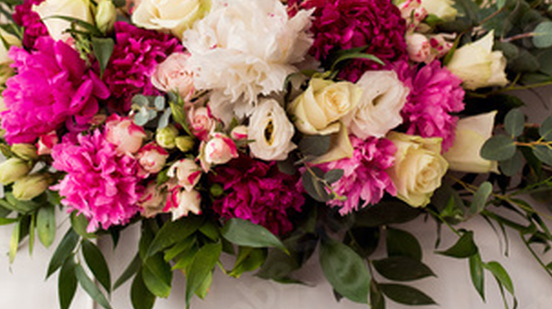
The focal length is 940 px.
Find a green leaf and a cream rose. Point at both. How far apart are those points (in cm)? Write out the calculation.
Green leaf: at (250, 235), depth ≈ 80.2 cm
Cream rose: at (172, 4), depth ≈ 81.5 cm
Difference across the image ≈ 21.0 cm
Depth difference = 81.5 - 80.2 = 1.3 cm
Total distance = √(difference across the image² + depth difference²) = √(21.0² + 1.3²) = 21.0 cm
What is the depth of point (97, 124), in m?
0.820
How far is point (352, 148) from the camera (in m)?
0.797
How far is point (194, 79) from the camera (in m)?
0.792
